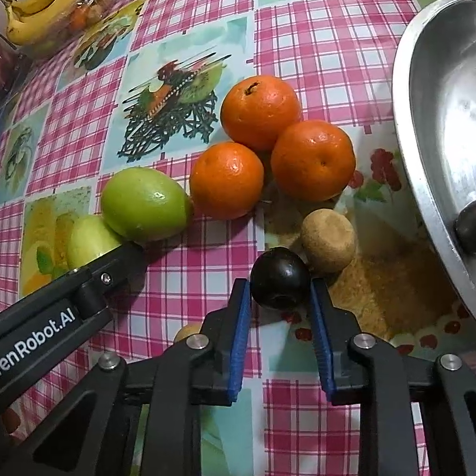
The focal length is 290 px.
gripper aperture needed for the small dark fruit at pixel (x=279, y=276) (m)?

0.025 m.

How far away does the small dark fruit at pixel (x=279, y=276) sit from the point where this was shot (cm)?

11.5 cm.

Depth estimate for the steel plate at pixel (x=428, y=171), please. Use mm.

105 mm.

